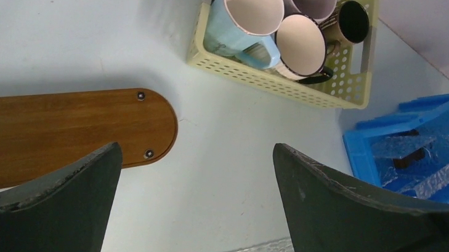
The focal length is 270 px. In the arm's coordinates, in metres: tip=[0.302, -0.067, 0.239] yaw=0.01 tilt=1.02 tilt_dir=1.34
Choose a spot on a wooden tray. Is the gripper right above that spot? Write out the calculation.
Wooden tray: at (11, 137)
Where the gripper would land: (140, 148)
Error right in the image ≈ -0.143 m
Error up in the image ≈ 0.013 m
Image right, in the arm's axes = (cos(yaw), sin(yaw)) = (cos(0.01), sin(0.01)) = (1.000, 0.010)
Image up, in the arm's axes = (-sin(yaw), cos(yaw)) = (-0.010, 1.000)
Move = error right · image right + error up · image up = -0.143 · (1.000, 0.010) + 0.013 · (-0.010, 1.000) = (-0.143, 0.012) m
Target = tip + move = (0.302, -0.067) + (-0.143, 0.012) = (0.159, -0.055) m
Distance to move = √((-0.143)² + 0.012²) = 0.144 m
Lined up (within 0.02 m)? 0.144 ≥ 0.02, so no
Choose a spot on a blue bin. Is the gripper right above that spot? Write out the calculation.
Blue bin: at (401, 145)
Where the gripper would land: (140, 148)
Error right in the image ≈ 0.421 m
Error up in the image ≈ 0.001 m
Image right, in the arm's axes = (cos(yaw), sin(yaw)) = (cos(0.01), sin(0.01)) = (1.000, 0.010)
Image up, in the arm's axes = (-sin(yaw), cos(yaw)) = (-0.010, 1.000)
Move = error right · image right + error up · image up = 0.421 · (1.000, 0.010) + 0.001 · (-0.010, 1.000) = (0.421, 0.005) m
Target = tip + move = (0.302, -0.067) + (0.421, 0.005) = (0.723, -0.062) m
Distance to move = √(0.421² + 0.005²) = 0.421 m
Lined up (within 0.02 m)? 0.421 ≥ 0.02, so no
